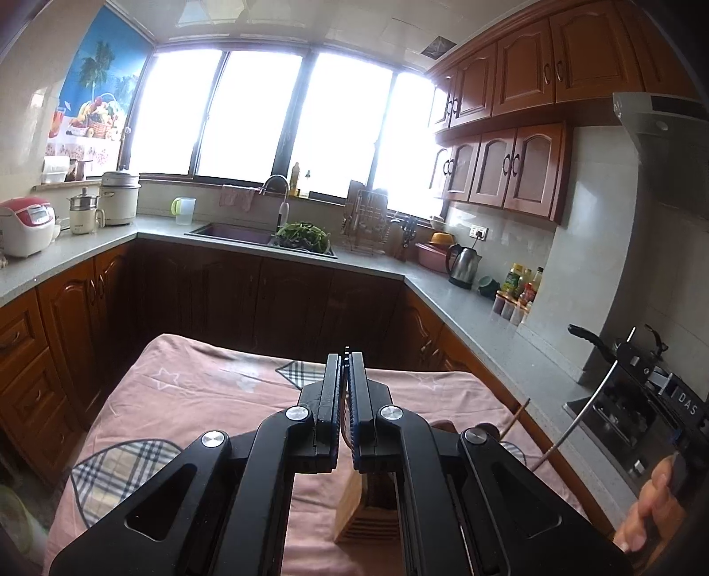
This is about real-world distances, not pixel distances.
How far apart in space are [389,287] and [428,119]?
1.270 meters

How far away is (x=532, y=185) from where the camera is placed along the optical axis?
859 millimetres

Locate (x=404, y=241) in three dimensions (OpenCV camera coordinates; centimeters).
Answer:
(40.5, -31.7, 169.8)

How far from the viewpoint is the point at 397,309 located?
1.387 m

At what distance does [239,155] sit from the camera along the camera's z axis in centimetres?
172.4

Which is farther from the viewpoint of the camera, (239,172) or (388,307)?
(239,172)

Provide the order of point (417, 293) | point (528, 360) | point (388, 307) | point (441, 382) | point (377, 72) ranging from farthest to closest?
point (377, 72) → point (388, 307) → point (417, 293) → point (528, 360) → point (441, 382)

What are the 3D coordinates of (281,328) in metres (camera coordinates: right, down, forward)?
(-0.310, 0.194, 1.385)

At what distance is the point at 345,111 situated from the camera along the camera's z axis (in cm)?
172.1

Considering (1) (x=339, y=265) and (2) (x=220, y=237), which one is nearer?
(1) (x=339, y=265)

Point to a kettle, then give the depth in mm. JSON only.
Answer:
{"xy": [463, 266], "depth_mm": 1425}

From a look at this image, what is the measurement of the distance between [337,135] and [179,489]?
82.65 inches

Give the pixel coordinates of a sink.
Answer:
[235,233]

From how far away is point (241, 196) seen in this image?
1620 mm

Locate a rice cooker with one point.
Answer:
(25, 226)

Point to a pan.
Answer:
(590, 339)

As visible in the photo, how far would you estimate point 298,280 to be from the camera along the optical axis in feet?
4.294

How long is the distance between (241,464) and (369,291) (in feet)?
4.357

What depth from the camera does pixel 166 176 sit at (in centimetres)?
161.7

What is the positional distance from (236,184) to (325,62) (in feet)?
3.883

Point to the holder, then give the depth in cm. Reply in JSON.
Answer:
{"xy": [359, 519], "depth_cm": 19.6}

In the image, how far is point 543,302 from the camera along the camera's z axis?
0.819 metres
